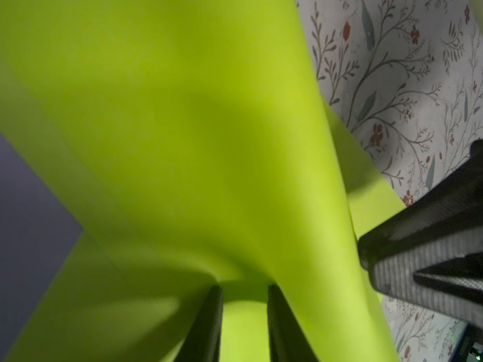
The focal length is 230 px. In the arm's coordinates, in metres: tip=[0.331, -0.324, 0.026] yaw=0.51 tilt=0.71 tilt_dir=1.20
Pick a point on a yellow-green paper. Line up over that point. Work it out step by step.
Yellow-green paper: pixel (141, 78)
Going straight down, the gripper lands at: (242, 295)
Error right in the picture ≈ -0.038 m
Error up in the picture ≈ 0.077 m
Picture right, in the arm's axes = (cos(yaw), sin(yaw)) = (cos(0.51), sin(0.51)) = (0.873, 0.488)
Picture up, in the arm's axes = (-sin(yaw), cos(yaw)) = (-0.488, 0.873)
Move = error right * picture right + error up * picture up = -0.038 * (0.873, 0.488) + 0.077 * (-0.488, 0.873) = (-0.071, 0.049) m
New position = tip + move = (0.331, -0.324) + (-0.071, 0.049) = (0.260, -0.275) m
Distance to move = sqrt((-0.071)^2 + 0.049^2) = 0.086 m
Already lined up (within 0.02 m)? 0.086 >= 0.02, so no
